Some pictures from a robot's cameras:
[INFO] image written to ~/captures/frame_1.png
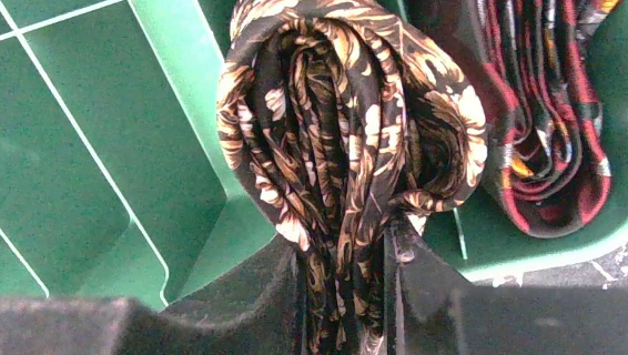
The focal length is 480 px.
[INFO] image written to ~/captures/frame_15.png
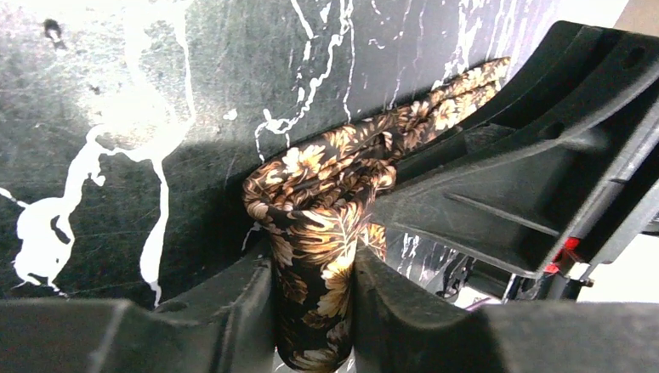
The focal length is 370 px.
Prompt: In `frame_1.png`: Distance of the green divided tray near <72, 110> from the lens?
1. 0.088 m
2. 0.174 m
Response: 2.

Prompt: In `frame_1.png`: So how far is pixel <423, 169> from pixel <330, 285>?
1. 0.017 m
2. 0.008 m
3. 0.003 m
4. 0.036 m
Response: 4.

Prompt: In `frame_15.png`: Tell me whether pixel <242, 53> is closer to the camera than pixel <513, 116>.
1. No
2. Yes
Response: 2.

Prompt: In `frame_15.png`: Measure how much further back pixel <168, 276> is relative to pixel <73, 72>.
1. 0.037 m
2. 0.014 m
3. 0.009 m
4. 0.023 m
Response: 1.

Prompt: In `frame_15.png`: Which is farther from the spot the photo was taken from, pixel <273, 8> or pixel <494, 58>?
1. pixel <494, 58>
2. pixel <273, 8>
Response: 1.

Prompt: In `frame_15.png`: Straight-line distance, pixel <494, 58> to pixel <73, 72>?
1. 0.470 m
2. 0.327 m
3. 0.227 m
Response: 2.

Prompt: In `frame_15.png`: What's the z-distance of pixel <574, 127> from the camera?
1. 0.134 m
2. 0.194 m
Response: 1.

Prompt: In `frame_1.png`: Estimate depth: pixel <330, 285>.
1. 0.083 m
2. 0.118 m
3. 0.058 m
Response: 2.

